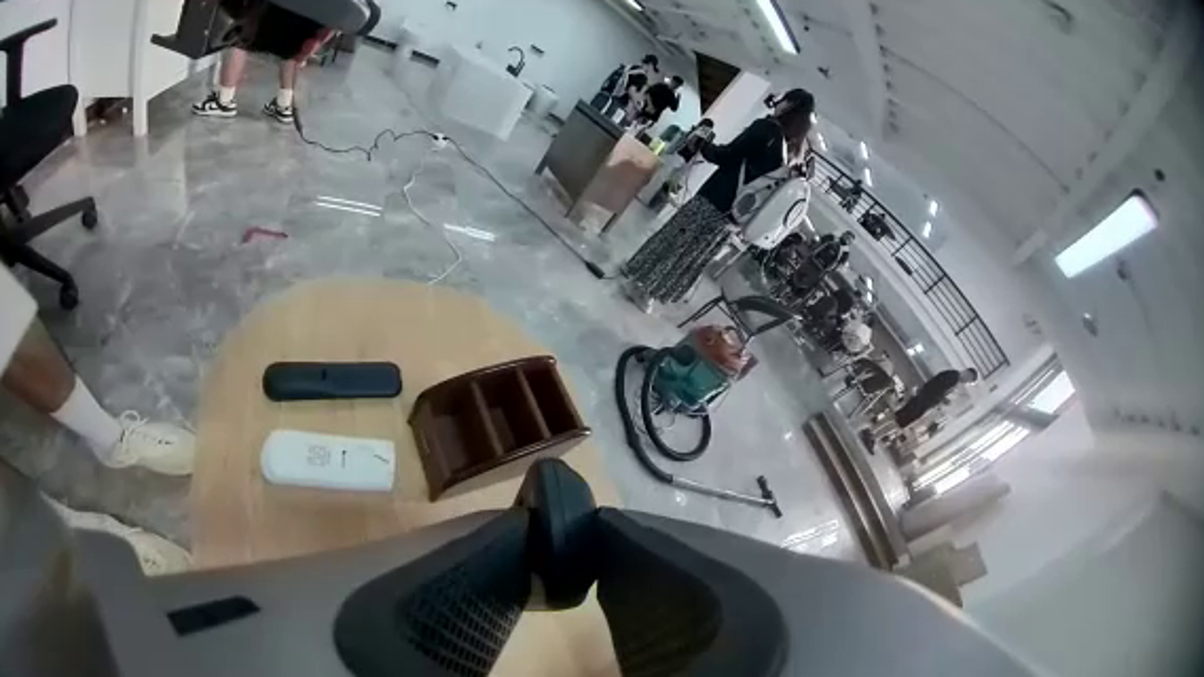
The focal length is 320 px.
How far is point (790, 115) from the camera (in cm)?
116.5
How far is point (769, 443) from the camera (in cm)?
196.8
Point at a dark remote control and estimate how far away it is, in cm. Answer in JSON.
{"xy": [286, 379], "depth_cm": 27.7}
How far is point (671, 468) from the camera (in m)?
1.267
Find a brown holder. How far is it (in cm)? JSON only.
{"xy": [483, 424], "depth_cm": 31.1}
